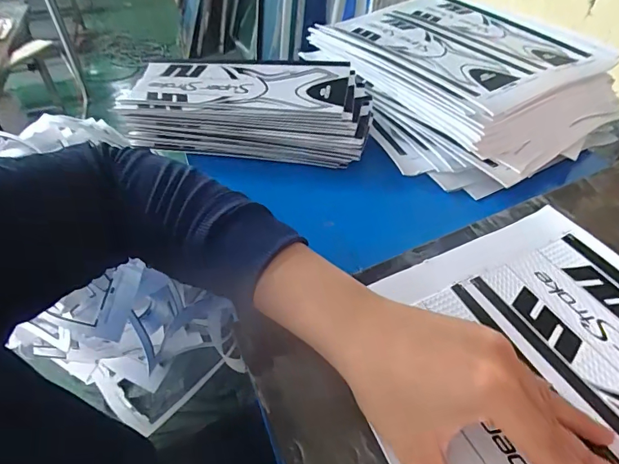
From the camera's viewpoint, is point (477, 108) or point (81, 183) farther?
point (477, 108)

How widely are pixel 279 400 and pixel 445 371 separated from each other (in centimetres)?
11.3

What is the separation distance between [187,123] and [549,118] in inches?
15.97

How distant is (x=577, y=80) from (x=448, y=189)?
0.758 ft

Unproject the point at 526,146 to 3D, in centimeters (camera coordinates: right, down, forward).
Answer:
(23.0, -9.1, 45.8)

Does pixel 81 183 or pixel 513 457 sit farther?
pixel 81 183

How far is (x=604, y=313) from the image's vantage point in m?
0.311

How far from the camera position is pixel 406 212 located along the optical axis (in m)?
0.468

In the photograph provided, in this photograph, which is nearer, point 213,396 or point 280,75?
point 280,75

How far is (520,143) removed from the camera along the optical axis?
457mm

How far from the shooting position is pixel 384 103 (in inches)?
20.34

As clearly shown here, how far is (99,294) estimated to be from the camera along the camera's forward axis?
599mm

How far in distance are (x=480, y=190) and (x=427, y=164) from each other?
2.37 inches

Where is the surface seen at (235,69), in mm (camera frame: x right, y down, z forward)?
(-93, -206, 548)

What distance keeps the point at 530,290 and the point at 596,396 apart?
0.083 m

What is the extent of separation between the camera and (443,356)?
0.712 ft

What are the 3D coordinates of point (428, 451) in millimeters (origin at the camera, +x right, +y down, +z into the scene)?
(62, 115, 226)

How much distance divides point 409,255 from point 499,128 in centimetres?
19.6

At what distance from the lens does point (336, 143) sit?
0.471 m

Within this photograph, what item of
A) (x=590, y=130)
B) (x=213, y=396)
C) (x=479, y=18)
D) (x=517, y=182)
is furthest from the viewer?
(x=213, y=396)

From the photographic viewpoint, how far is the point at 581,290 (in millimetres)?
326

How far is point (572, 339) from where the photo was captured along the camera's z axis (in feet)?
0.976

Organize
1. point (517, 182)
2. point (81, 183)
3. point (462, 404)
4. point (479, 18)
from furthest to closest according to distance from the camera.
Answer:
point (479, 18) → point (517, 182) → point (81, 183) → point (462, 404)
